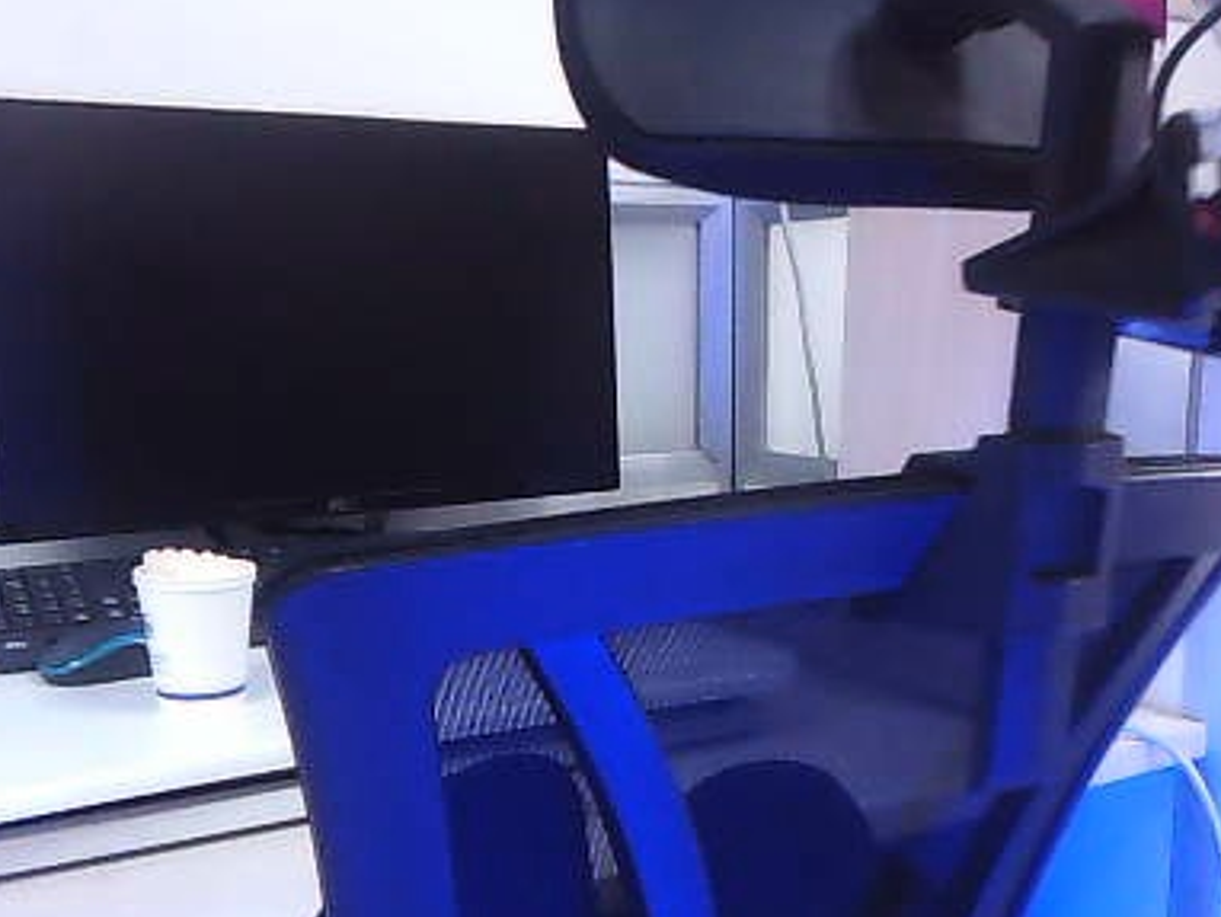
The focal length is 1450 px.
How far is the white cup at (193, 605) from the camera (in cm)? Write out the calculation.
True span ≈ 9.6 cm
Opposite edges: (193, 551), (193, 698)
Span in pixels = 698 - 551 = 147 px
Depth = focal length · true span / span in pixels = 1450 · 9.6 / 147 = 94.7 cm
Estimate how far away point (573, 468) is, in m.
1.37
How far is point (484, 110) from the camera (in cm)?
137.9
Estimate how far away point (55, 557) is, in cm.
122.1
